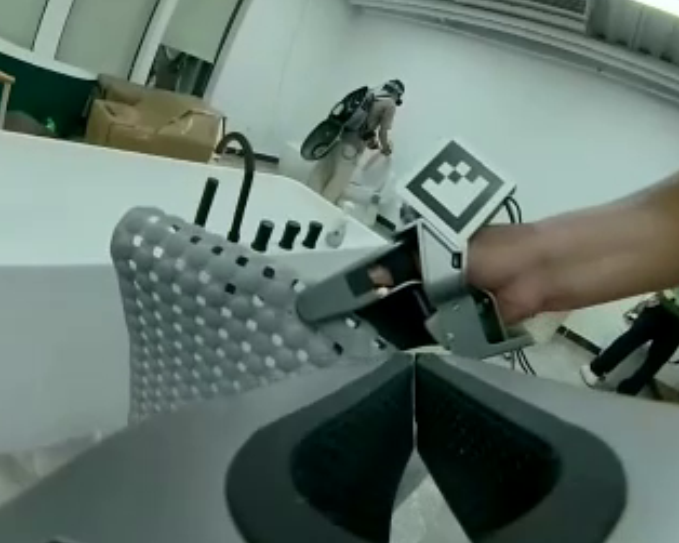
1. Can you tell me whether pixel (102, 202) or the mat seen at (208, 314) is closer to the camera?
The mat seen at (208, 314)
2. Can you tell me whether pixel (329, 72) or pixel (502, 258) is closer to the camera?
Pixel (502, 258)
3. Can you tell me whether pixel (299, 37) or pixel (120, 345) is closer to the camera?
Pixel (120, 345)
